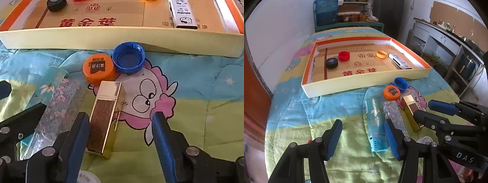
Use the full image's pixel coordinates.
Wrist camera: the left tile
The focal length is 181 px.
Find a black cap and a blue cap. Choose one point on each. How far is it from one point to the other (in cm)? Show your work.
Black cap: pixel (56, 3), depth ≈ 24.1 cm
Blue cap: pixel (128, 57), depth ≈ 17.6 cm
Difference in the image plane ≈ 13.3 cm
Depth difference = 24.1 − 17.6 = 6.5 cm
Distance = √(difference in the image plane² + depth difference²) = √(13.3² + 6.5²) = 14.8 cm
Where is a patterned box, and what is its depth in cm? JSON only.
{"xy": [62, 108], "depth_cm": 13.8}
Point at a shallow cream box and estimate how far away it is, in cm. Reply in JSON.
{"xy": [120, 41], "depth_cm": 17.8}
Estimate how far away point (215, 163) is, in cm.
7.0
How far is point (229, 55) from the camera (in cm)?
16.8
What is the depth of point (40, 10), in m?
0.259
